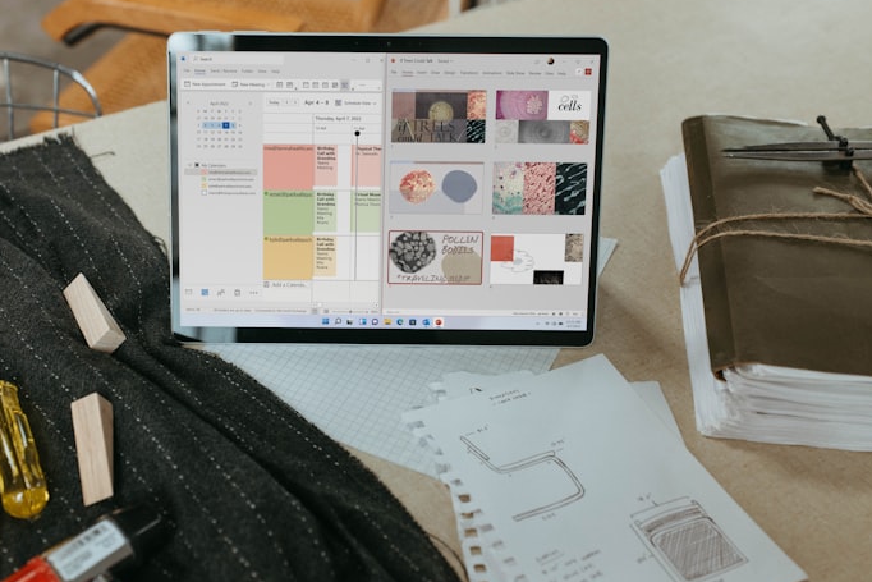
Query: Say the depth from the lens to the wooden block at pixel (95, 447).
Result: 38.7 inches
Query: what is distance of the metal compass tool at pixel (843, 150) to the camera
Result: 43.5 inches
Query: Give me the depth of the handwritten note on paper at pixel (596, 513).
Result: 38.3 inches
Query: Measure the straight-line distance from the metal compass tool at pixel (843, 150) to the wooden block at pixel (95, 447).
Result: 20.6 inches
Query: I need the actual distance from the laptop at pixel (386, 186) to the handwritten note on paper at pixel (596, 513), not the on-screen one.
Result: 9.4 inches
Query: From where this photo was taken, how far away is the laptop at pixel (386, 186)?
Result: 41.2 inches
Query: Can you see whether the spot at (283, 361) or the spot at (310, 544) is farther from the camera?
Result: the spot at (283, 361)
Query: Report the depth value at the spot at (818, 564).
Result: 37.6 inches
